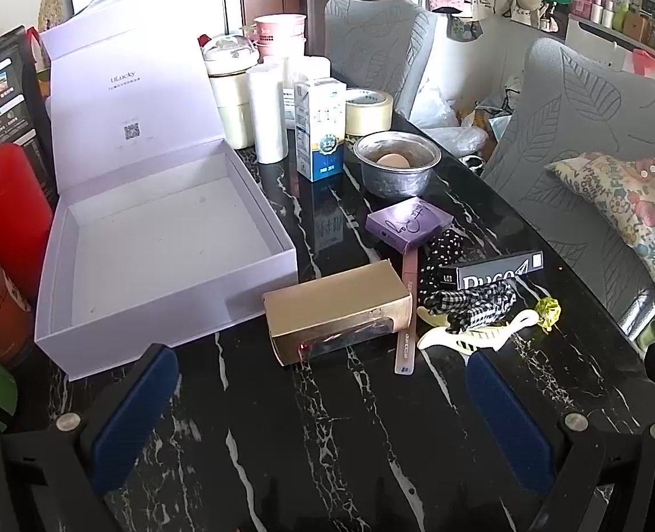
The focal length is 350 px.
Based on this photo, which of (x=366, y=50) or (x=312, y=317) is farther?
(x=366, y=50)

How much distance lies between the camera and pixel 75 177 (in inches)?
12.92

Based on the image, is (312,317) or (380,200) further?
(380,200)

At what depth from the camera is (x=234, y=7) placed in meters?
0.811

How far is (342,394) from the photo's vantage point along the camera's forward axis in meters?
0.240

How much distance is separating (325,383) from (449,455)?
0.343ft

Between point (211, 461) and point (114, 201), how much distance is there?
0.326 m

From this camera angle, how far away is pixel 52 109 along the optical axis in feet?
1.046

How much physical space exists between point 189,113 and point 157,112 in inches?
1.67

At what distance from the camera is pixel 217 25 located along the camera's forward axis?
0.827m

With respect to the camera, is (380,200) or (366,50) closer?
(380,200)

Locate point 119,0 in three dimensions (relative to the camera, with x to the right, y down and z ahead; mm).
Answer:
(-364, -460, 395)

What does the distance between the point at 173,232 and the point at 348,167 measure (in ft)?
0.778

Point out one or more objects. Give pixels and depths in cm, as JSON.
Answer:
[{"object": "open white cardboard box", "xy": [161, 252], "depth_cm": 33.3}, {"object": "pink strip", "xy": [405, 352], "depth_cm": 24.8}]

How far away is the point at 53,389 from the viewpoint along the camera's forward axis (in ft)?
0.724

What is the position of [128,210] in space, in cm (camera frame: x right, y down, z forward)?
(-24.8, -6.6, 38.2)

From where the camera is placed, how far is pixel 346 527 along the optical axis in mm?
173

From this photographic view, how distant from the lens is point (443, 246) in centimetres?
30.4
